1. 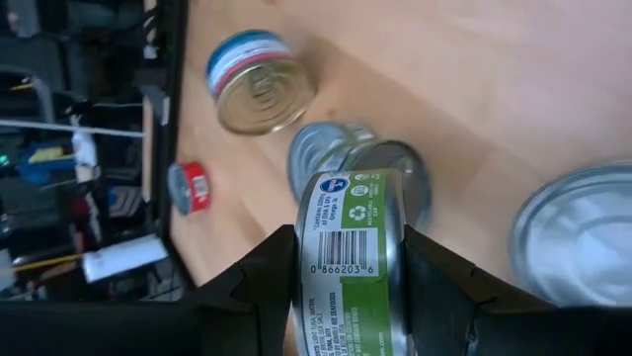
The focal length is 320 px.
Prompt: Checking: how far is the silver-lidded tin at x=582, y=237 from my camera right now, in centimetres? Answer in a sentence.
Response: The depth of the silver-lidded tin at x=582, y=237 is 13.7 centimeters.

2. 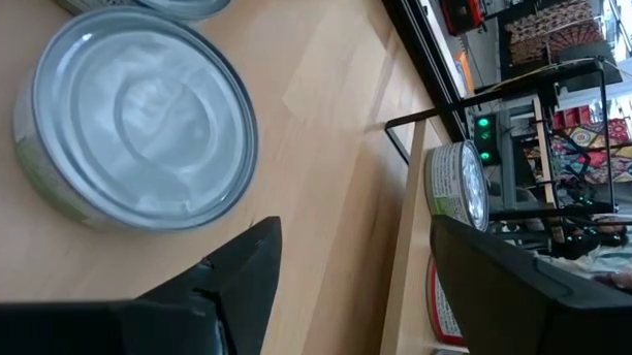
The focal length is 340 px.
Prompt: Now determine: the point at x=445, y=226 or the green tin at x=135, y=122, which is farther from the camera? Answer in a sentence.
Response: Of the point at x=445, y=226 and the green tin at x=135, y=122, the more distant from the viewpoint is the green tin at x=135, y=122.

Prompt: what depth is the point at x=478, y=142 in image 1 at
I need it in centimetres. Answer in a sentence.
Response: The camera's distance to the point at x=478, y=142 in image 1 comes out to 19.0 centimeters.

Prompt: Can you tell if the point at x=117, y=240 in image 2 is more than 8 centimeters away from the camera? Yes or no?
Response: Yes

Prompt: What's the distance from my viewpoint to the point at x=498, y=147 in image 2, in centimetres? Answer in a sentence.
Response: The estimated depth of the point at x=498, y=147 in image 2 from the camera is 299.4 centimeters.

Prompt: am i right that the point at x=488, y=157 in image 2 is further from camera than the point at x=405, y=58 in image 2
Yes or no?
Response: Yes

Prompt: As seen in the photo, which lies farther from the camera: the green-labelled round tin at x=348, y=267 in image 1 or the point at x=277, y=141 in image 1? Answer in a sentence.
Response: Of the green-labelled round tin at x=348, y=267 in image 1 and the point at x=277, y=141 in image 1, the camera is farther from the point at x=277, y=141 in image 1.

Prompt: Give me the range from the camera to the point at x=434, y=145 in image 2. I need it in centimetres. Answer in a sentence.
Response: Looking through the camera, the point at x=434, y=145 in image 2 is about 32.9 centimeters away.

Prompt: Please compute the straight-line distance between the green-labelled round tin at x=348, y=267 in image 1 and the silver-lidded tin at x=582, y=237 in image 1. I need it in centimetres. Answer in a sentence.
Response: The actual distance between the green-labelled round tin at x=348, y=267 in image 1 and the silver-lidded tin at x=582, y=237 in image 1 is close to 11.5 centimeters.

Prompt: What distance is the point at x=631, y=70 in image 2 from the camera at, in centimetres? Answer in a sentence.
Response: The distance from the camera to the point at x=631, y=70 in image 2 is 306.9 centimeters.

